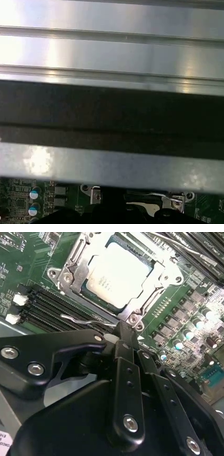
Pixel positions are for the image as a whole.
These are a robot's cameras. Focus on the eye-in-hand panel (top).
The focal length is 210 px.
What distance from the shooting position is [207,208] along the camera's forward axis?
0.193 metres

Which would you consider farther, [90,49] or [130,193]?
[90,49]

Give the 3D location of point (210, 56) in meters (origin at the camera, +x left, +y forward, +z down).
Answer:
(-0.099, 0.215, -0.056)

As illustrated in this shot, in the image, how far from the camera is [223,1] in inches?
8.49

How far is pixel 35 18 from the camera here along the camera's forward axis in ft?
0.669

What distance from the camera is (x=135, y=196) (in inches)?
7.31

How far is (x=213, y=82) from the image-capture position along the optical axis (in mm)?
217

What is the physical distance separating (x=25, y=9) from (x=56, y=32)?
0.038m

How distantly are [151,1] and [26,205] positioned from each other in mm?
235

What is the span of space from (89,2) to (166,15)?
0.262 feet

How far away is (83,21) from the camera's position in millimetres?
209

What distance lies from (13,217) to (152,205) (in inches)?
5.04

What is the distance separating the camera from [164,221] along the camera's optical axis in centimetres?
10.7

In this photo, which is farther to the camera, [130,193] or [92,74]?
[92,74]

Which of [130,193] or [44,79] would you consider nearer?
[130,193]

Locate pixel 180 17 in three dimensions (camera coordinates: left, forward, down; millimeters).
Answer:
(-69, 215, -96)

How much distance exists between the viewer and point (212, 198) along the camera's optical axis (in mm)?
193

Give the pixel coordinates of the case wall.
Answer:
[100, 163]
